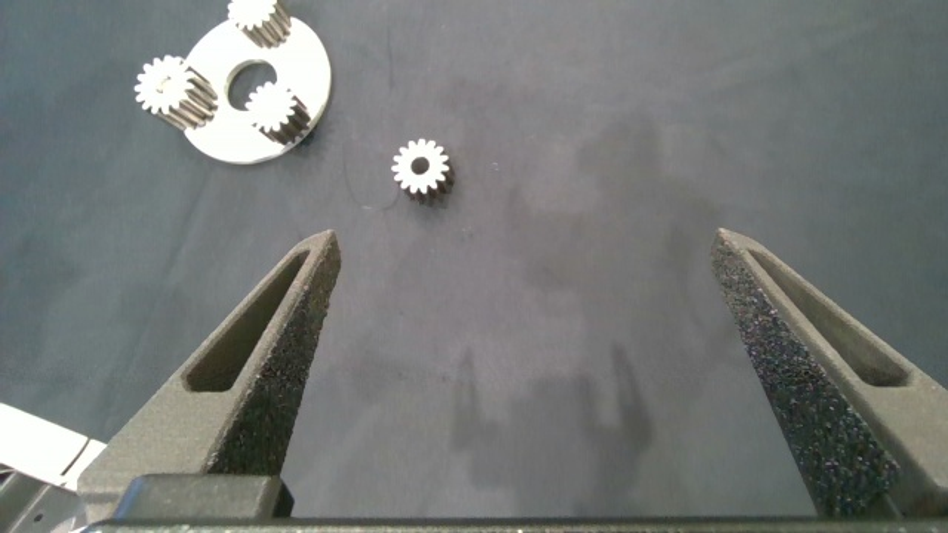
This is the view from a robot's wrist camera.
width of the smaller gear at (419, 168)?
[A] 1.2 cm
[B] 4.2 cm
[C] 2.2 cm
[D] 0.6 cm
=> B
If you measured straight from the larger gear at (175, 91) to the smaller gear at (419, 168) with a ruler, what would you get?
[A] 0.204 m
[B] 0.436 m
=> A
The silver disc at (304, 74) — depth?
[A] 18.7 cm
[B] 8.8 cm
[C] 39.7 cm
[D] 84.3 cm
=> C
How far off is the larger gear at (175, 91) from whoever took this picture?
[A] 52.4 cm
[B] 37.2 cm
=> B
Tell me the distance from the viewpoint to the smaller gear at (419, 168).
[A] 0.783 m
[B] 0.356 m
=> B
